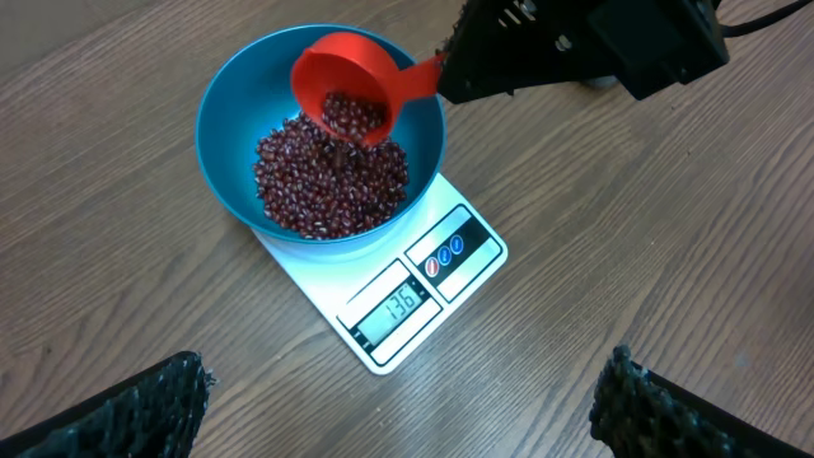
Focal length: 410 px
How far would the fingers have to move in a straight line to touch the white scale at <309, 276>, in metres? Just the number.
0.240
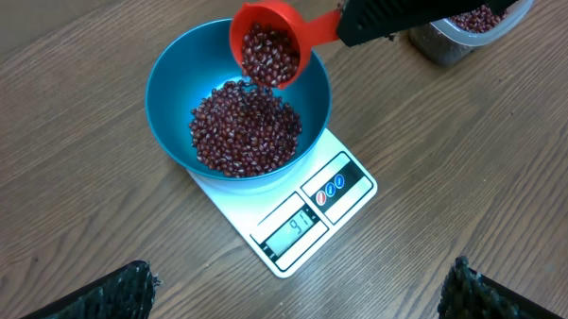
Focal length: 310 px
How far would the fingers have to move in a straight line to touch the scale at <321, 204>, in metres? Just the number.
0.243
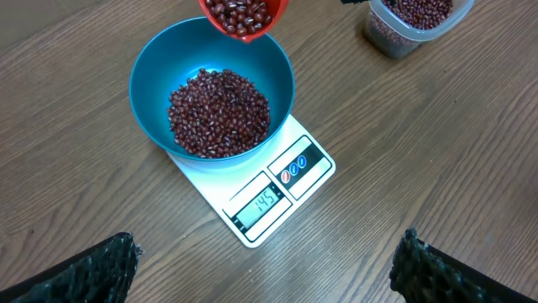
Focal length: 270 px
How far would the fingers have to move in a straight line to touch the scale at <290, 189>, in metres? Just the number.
0.242
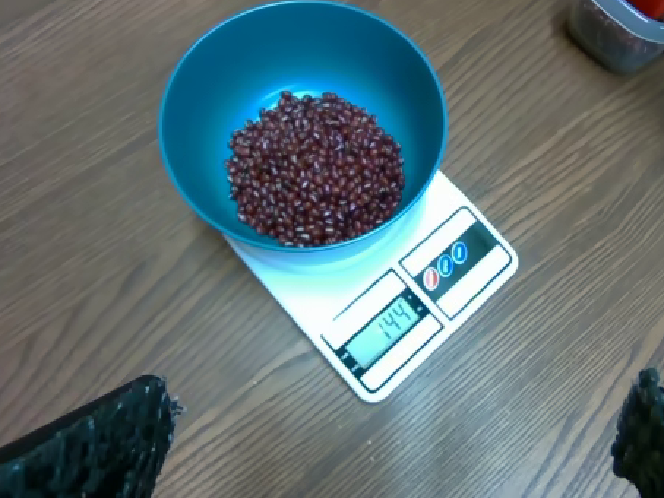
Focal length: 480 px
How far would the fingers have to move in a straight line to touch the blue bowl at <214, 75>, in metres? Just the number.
0.279
